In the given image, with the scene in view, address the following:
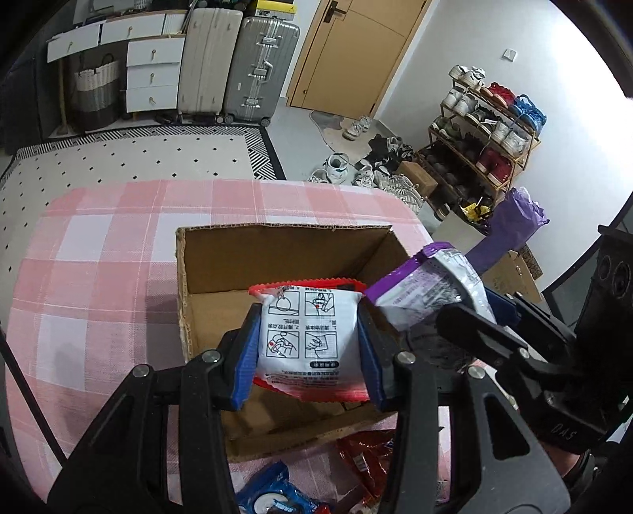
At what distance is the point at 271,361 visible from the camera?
9.1 cm

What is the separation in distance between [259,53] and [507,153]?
1.607 meters

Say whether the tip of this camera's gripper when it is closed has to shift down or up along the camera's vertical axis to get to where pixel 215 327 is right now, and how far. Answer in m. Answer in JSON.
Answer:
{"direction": "down", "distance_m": 0.044}

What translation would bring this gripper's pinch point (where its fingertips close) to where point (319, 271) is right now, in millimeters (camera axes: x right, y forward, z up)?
(11, 136, 10)

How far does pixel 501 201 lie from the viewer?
1.098 m

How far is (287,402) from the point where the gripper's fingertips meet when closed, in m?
0.131

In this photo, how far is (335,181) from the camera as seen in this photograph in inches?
48.05

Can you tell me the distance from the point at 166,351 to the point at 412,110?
2623 mm

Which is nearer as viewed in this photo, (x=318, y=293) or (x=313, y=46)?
(x=318, y=293)

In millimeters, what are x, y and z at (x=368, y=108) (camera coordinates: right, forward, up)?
(647, 2281, 1515)

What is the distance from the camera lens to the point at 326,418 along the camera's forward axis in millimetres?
189

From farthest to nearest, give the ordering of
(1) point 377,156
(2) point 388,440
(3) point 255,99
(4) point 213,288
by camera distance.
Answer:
1. (1) point 377,156
2. (3) point 255,99
3. (4) point 213,288
4. (2) point 388,440

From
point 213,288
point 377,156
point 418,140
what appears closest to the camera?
point 213,288

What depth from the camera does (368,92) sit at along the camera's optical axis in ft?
6.918

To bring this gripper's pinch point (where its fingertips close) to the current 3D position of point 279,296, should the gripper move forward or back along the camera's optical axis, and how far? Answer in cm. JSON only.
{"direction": "back", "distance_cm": 2.3}

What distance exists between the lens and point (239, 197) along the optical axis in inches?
13.91

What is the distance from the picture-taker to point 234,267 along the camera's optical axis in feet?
0.729

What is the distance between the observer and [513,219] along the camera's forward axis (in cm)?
100.6

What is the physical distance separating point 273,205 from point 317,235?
0.164 meters

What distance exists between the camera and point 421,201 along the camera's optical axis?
1.343 m

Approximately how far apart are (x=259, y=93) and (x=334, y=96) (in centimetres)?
102.7

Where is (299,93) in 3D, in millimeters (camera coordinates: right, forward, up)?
(-89, 1931, 1441)

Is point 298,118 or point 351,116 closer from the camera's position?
point 298,118

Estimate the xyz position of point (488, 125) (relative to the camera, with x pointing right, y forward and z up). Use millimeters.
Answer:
(1106, 1059, 758)

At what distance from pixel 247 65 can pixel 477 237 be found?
1663 millimetres

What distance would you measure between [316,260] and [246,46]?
1526mm

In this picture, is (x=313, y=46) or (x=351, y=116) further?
(x=351, y=116)
